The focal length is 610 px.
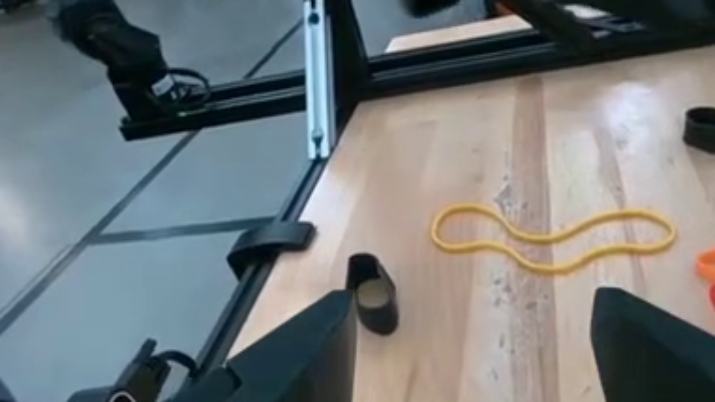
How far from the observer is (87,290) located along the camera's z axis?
2.12 metres

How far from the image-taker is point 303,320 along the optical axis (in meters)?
0.09

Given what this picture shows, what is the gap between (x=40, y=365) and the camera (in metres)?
1.84

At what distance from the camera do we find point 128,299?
200.0 cm

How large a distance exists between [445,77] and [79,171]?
288.7cm

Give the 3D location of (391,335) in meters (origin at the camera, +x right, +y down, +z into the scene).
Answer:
(0.019, 0.073, 0.330)

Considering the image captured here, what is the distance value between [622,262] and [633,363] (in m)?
0.26

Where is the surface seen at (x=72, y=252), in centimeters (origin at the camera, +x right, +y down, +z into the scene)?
(-106.4, 19.5, 238.0)

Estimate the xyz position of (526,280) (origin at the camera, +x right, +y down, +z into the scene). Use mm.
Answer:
(95, 45, 334)

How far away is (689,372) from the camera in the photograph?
0.231 ft

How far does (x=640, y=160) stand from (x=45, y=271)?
2.35 m

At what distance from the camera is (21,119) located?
13.417 feet

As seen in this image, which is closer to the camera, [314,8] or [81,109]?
[314,8]

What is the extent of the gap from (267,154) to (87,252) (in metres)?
0.80

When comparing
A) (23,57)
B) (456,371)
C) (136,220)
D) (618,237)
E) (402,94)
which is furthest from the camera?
(23,57)

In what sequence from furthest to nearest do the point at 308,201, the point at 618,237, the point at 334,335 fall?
the point at 308,201, the point at 618,237, the point at 334,335

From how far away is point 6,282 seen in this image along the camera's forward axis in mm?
2330

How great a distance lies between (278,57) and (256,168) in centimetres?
102.5

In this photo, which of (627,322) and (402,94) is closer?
(627,322)

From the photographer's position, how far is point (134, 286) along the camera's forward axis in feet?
6.75

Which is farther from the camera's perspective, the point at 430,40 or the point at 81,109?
the point at 81,109

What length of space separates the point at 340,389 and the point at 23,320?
2.29 meters

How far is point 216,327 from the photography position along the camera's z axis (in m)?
0.38
